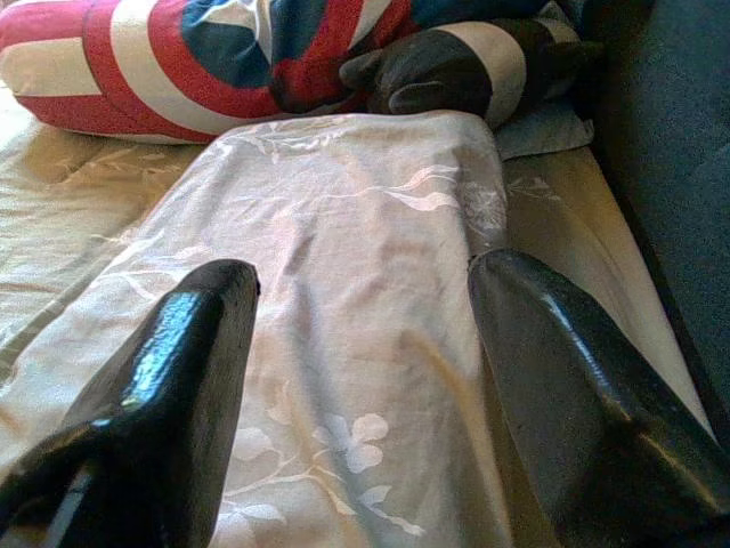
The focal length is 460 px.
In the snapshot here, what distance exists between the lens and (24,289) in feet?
1.77

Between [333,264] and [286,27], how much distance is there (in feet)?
1.24

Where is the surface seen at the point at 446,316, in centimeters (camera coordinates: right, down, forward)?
(5.5, 3.1, 29.9)

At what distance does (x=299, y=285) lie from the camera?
0.34 metres

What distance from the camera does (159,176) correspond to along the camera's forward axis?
2.258ft

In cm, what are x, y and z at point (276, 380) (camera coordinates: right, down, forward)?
(-5.1, 6.7, 27.8)

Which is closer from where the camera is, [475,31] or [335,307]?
[335,307]

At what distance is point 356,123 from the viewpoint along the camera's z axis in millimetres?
510

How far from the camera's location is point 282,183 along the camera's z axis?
0.47 meters

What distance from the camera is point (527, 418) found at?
0.08 m

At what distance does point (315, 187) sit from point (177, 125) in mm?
329

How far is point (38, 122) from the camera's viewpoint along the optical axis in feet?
2.73

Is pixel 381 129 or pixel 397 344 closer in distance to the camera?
pixel 397 344

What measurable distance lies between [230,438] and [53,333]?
347mm

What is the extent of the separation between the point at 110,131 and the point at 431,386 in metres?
0.68

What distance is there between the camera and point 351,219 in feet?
1.29

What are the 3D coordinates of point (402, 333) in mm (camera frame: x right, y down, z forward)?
(26, 41, 292)

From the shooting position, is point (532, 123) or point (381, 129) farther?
point (532, 123)

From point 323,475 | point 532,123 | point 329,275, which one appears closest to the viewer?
point 323,475

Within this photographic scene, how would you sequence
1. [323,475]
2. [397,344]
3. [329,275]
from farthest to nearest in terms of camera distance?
1. [329,275]
2. [397,344]
3. [323,475]

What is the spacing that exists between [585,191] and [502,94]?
6.49 inches

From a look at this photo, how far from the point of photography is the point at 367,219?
0.39 metres

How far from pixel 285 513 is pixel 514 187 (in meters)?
0.49
